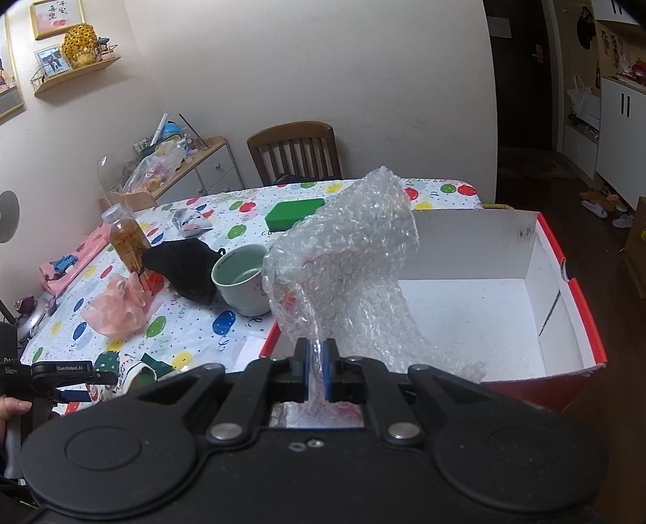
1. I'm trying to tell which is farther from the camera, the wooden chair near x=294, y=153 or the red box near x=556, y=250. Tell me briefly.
The wooden chair is deeper.
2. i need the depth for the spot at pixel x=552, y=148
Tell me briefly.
I'd say 200.2 cm.
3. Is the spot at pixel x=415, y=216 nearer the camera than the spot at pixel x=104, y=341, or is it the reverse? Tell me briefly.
The spot at pixel x=415, y=216, it seems.
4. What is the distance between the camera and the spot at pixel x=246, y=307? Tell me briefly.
Looks like 38.1 cm.
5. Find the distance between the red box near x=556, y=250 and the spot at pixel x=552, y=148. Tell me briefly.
They're about 292.7 cm apart.
